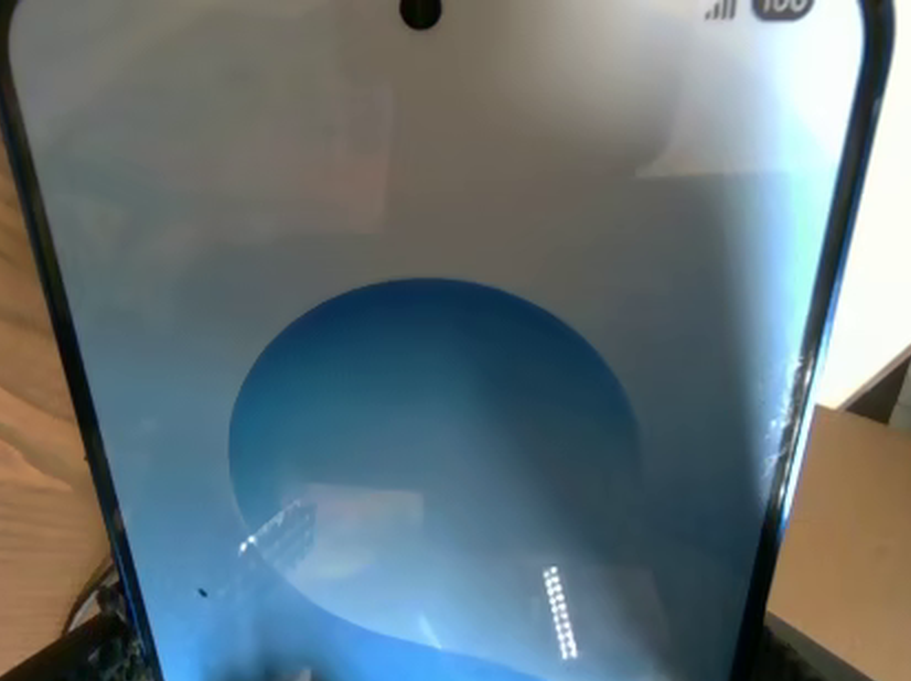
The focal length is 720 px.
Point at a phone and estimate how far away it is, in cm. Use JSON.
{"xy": [437, 230], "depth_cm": 6.7}
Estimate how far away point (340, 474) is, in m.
0.08
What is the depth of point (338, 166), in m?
0.07
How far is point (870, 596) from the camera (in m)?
0.74
